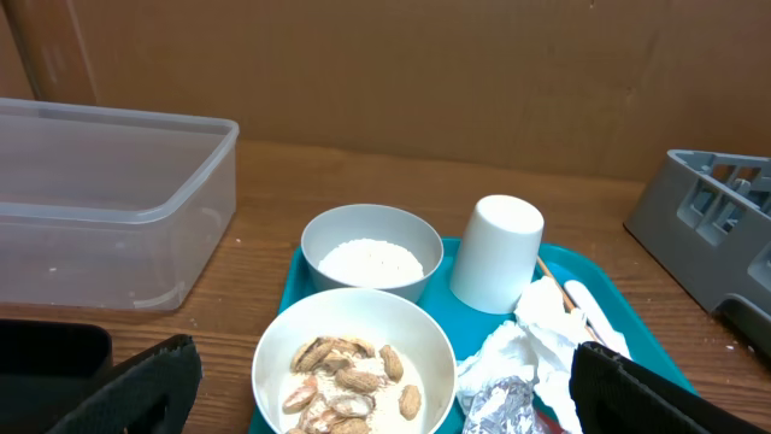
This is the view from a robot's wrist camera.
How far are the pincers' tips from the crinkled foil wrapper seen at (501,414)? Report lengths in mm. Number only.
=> 173
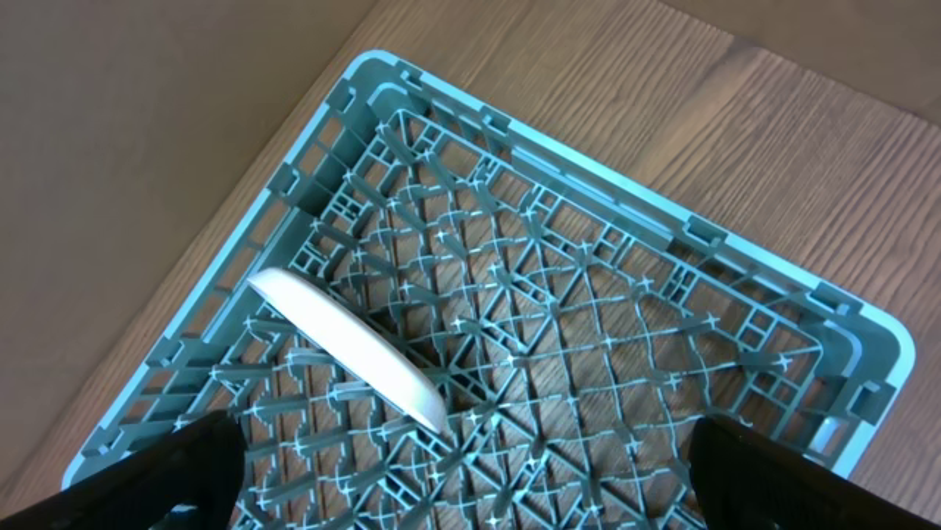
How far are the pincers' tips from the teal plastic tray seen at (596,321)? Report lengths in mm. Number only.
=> 365
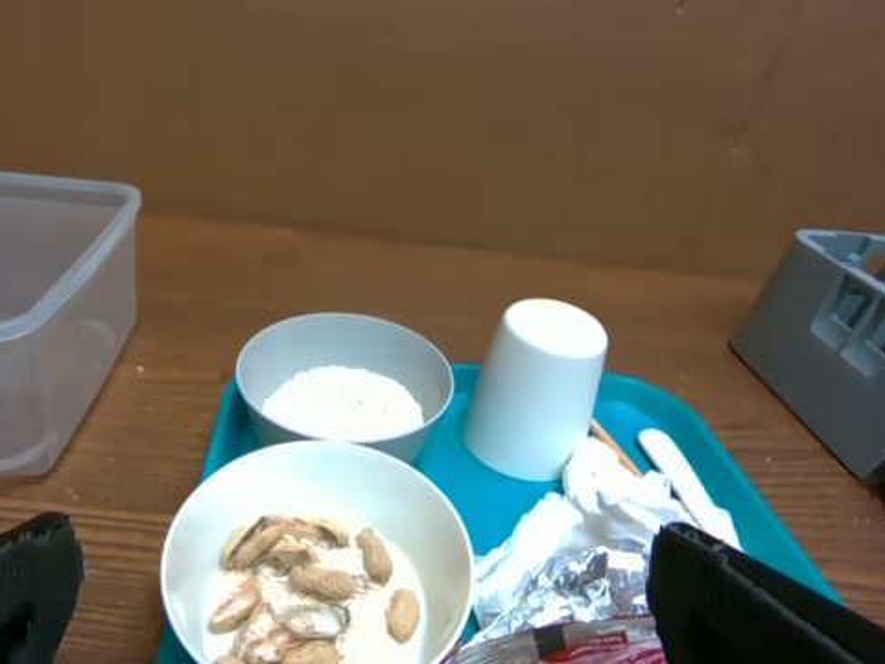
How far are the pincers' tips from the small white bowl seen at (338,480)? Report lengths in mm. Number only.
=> 191
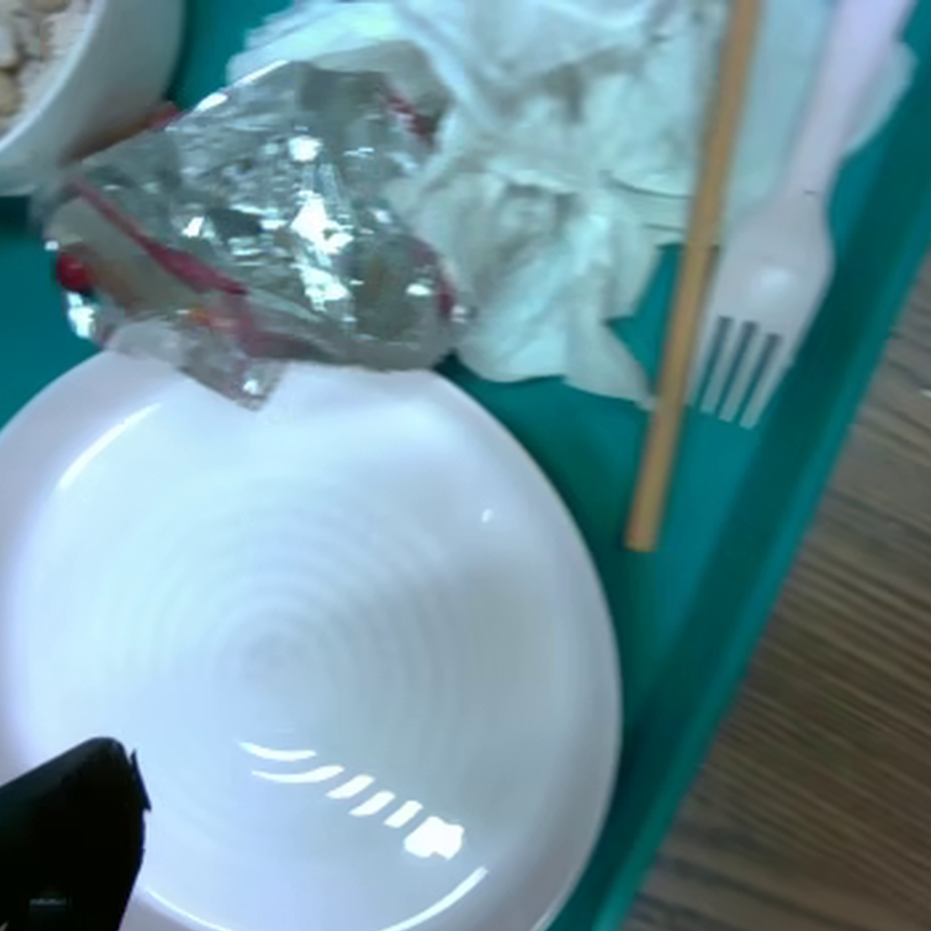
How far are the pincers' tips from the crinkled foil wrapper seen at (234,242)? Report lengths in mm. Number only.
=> 138
